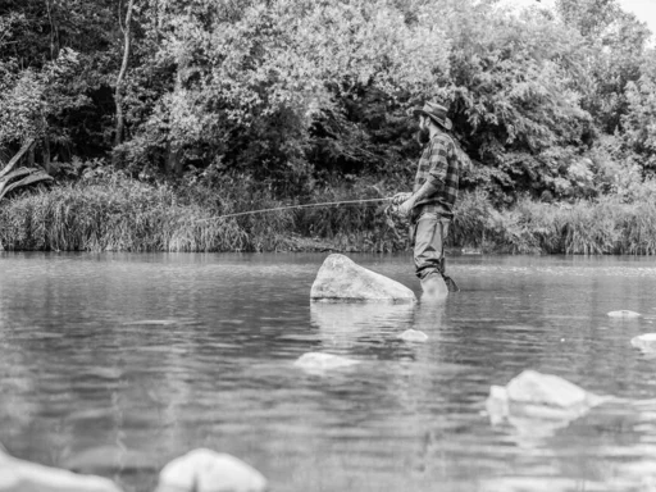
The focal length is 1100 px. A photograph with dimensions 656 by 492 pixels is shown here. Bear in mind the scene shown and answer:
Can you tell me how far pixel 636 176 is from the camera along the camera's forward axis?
38993mm

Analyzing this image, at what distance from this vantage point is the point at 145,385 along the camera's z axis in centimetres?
596

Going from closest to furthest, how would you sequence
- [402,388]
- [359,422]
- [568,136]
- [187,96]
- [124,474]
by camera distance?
[124,474]
[359,422]
[402,388]
[187,96]
[568,136]

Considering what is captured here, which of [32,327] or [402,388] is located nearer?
[402,388]

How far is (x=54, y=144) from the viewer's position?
36.2m

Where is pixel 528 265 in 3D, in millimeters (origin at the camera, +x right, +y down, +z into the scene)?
(4330, 429, 23704)

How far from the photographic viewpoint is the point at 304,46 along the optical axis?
101ft

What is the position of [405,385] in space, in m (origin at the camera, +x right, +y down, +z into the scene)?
(0.43, 0.77, 6.10)

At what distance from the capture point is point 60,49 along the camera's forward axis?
3409 cm

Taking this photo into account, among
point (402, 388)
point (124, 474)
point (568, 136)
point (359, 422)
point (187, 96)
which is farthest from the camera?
point (568, 136)

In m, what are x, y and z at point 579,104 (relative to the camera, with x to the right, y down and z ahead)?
(10.53, -5.92, 45.90)

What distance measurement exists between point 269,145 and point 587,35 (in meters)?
25.9

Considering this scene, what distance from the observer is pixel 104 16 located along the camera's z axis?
36.5 m

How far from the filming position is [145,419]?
16.3 ft

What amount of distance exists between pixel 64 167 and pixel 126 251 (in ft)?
20.8

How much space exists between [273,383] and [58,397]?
47.5 inches

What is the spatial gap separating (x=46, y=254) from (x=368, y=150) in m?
14.2

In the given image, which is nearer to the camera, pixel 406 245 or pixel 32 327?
pixel 32 327

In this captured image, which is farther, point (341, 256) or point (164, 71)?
point (164, 71)

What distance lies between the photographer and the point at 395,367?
6.82 meters

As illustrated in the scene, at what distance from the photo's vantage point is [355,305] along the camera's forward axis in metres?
11.9

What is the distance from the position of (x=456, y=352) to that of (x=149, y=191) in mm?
24679

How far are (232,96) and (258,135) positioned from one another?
336 centimetres
